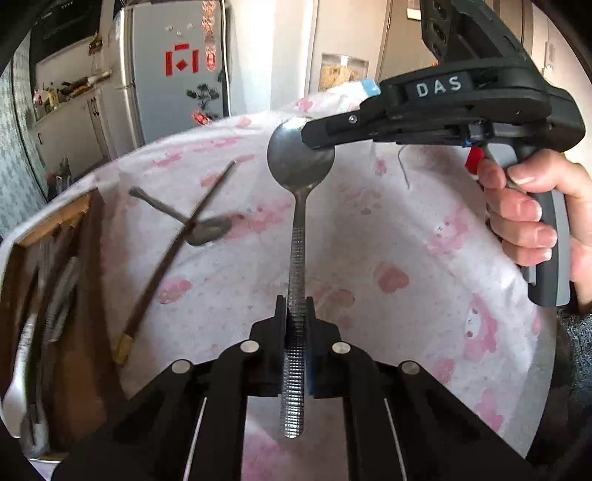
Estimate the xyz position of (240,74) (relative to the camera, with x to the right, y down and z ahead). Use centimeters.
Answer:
(-21.2, -67.0, 69.6)

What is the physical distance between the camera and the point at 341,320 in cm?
14.6

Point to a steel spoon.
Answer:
(299, 207)

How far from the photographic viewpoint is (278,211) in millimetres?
214

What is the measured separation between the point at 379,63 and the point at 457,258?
1.426m

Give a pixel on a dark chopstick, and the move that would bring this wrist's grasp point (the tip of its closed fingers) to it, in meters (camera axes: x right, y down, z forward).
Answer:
(177, 244), offset (-0.100, -0.035, 0.047)

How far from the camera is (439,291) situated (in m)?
0.164

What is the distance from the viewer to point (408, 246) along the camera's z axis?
196 mm

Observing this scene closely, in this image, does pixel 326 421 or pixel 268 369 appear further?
pixel 326 421

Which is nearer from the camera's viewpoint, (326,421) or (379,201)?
(326,421)

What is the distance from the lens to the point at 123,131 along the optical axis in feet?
2.148

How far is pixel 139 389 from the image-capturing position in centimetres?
9.7

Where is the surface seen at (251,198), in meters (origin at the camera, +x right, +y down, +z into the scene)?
(-0.044, -0.047, 0.225)

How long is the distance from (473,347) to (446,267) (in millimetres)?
82

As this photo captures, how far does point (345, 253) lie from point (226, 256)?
0.316ft

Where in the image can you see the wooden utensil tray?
[92, 229]

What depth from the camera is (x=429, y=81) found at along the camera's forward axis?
61 millimetres

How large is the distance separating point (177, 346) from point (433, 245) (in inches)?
9.41

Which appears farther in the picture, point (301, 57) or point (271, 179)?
point (301, 57)

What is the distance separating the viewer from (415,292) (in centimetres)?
16.2
